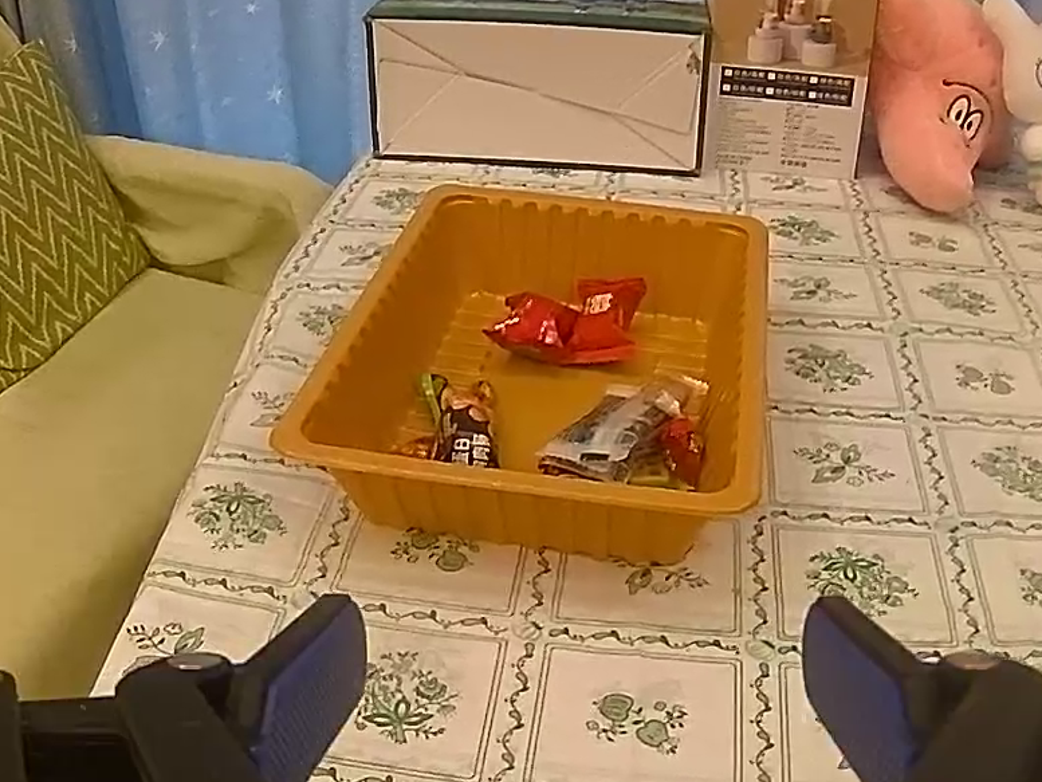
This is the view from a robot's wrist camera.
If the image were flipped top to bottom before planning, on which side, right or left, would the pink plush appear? right
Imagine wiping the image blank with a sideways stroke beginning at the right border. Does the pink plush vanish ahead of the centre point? yes
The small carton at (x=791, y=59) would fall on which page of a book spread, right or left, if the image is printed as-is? right
